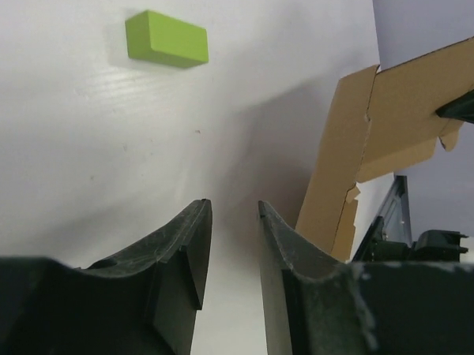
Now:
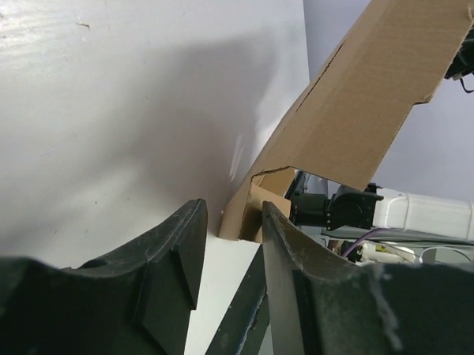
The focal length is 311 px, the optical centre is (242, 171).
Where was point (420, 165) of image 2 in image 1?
out of view
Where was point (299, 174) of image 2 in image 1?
[376, 220]
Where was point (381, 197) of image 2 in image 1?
[466, 249]
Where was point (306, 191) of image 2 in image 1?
[384, 237]
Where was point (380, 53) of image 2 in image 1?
moved
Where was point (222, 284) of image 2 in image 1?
hidden
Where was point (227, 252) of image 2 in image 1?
hidden
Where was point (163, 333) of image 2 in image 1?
on the gripper
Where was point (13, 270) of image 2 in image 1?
on the gripper
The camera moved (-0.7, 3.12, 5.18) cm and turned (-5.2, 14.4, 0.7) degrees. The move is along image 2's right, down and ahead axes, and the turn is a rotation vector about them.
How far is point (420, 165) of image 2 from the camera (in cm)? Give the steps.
Match in image 1: out of view, so can't triangulate
Depth ≈ 76.0 cm
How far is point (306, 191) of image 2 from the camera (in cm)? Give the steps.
Match in image 1: (384, 237)
Lens distortion: small
Corrected for the turn = (384, 237) rotated by (5.2, -14.4, -0.7) degrees = (297, 203)
Parallax in y = 203 − 191 = 12 px
Pixels from centre = 203 − 171 = 32 px
Depth = (focal length × move down − pixels from centre × move ahead) / parallax = (311 × 3.12 − 32 × 5.18) / 12 = (970.32 − 165.76) / 12 = 804.56 / 12 = 67.0 cm
